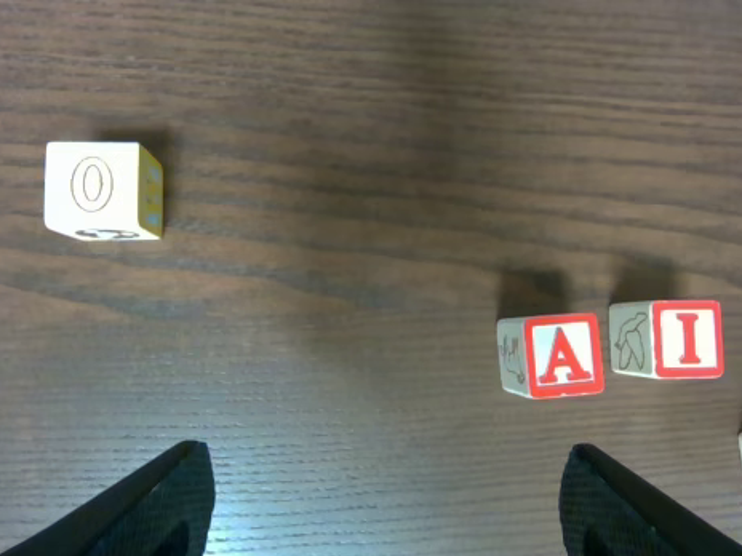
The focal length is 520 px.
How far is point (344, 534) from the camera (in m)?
0.21
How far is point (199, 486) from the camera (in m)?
0.09
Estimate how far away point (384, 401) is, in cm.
21.2
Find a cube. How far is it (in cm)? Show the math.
Position in the image: (550, 353)
Opposite edges: (501, 361), (600, 352)
Apparent size = √((600 − 501)² + (361 − 352)²) = 99 px
Actual size ≈ 3.8 cm
Depth = focal length × actual size / apparent size = 520 × 3.8 / 99 = 20.0 cm
